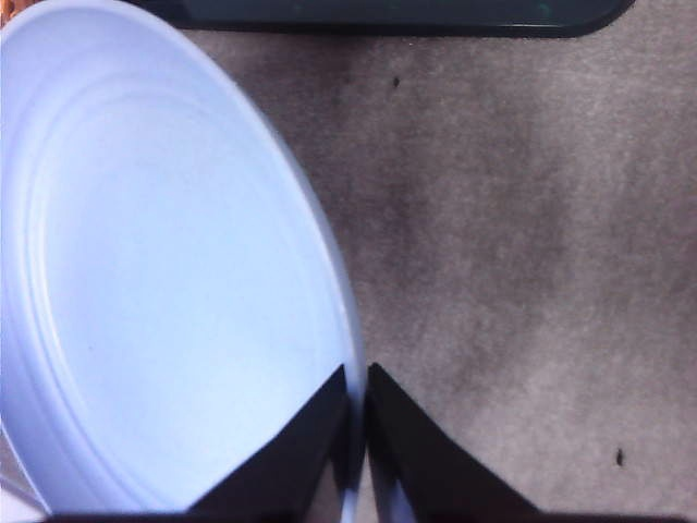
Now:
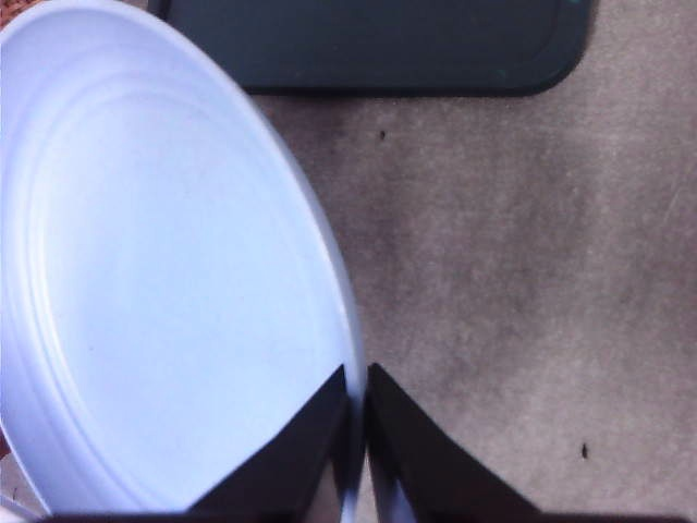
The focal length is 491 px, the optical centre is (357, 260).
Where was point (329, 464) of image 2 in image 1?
on the gripper
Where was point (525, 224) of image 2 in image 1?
[563, 195]
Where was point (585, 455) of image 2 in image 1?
[620, 463]
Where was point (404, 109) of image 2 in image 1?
[422, 51]
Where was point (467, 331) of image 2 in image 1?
[489, 317]
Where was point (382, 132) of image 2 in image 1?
[396, 79]
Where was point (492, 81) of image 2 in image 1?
[532, 17]
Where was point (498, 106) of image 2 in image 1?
[537, 49]
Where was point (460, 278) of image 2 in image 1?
[482, 255]
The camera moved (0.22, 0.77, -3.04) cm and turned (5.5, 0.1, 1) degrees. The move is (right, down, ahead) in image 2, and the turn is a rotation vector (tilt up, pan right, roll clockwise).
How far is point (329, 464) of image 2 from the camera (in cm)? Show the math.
In image 1: it moves with the camera, so can't triangulate
Depth by eye ≈ 7.9 cm
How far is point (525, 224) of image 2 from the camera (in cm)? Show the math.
In image 1: (563, 195)
Lens distortion: small
Without the rotation = (563, 195) rotated by (-5.5, -0.1, -1) degrees = (560, 239)
Shift in x = 560 - 525 = 35 px
Pixels from centre = 560 - 357 = 203 px
Depth = (focal length * move right - pixels from centre * move ahead) / shift = (491 * 0.22 - 203 * (-3.04)) / 35 = (108.02 - (-617.12)) / 35 = 725.14 / 35 = 20.7 cm
